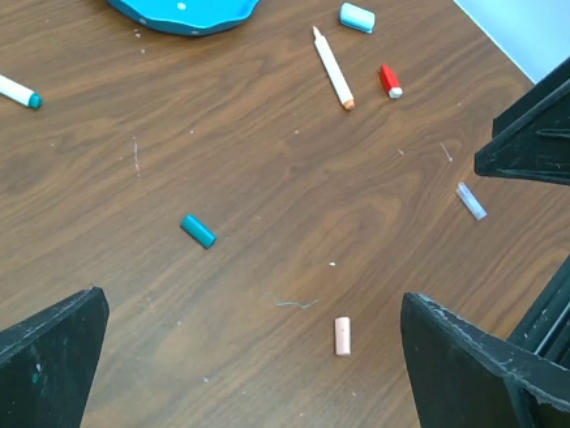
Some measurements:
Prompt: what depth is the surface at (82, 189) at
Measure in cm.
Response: 40.3 cm.

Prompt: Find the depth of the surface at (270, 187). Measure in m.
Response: 0.467 m.

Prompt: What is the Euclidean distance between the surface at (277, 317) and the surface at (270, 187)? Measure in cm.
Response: 12.1 cm.

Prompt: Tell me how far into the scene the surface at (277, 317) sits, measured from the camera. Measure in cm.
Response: 41.3 cm.

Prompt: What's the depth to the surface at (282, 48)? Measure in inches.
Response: 21.7 in.

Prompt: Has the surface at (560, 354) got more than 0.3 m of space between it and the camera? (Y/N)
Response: Y.

